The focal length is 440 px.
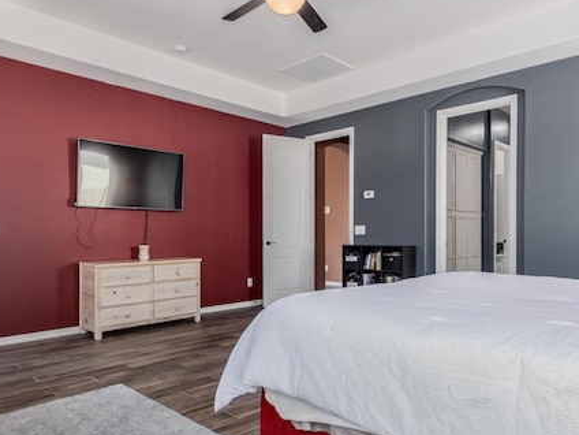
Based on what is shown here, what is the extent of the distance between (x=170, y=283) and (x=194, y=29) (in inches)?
98.8

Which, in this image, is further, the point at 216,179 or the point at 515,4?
the point at 216,179

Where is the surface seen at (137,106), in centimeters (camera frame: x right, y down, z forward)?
(-168, -122, 501)

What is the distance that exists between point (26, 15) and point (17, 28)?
0.15m

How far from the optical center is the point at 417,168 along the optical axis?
4.96m

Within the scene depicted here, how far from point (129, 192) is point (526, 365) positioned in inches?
176

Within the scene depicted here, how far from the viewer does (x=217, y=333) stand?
4.39 meters

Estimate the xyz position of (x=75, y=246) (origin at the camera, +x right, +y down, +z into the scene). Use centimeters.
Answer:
(-215, 30, 451)

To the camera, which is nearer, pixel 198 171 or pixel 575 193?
pixel 575 193

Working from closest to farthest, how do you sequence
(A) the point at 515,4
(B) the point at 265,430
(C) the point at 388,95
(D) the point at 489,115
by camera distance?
(B) the point at 265,430 < (A) the point at 515,4 < (C) the point at 388,95 < (D) the point at 489,115

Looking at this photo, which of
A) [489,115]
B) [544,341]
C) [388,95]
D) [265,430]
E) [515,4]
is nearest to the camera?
[544,341]

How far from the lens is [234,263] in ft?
19.2

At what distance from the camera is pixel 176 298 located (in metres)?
4.75

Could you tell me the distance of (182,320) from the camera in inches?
197

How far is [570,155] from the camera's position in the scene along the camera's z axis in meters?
3.79

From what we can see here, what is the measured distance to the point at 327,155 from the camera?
8.36m

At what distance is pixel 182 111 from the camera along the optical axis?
17.7 feet

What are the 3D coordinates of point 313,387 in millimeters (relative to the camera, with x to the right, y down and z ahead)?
(84, 593, 1505)

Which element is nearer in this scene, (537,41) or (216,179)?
(537,41)

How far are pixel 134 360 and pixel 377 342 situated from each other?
2.68 m

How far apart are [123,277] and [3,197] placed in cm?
125

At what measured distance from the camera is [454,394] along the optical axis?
1.13 m

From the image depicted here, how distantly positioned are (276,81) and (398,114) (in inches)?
61.1
